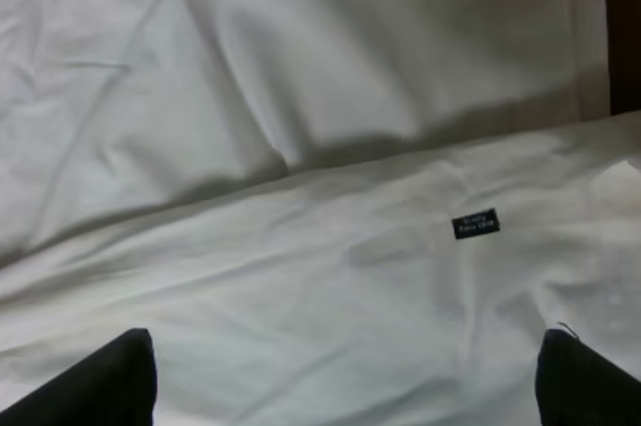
<question>Would the tool's pointing direction hit within 2 inches of the white fabric at column 346, row 326? Yes or no?</question>
<answer>No.</answer>
<question>How far must the end effector move forward until its tips are level with the white fabric at column 346, row 326? Roughly is fine. Tell me briefly.</question>
<answer>About 4 inches, forward only.</answer>
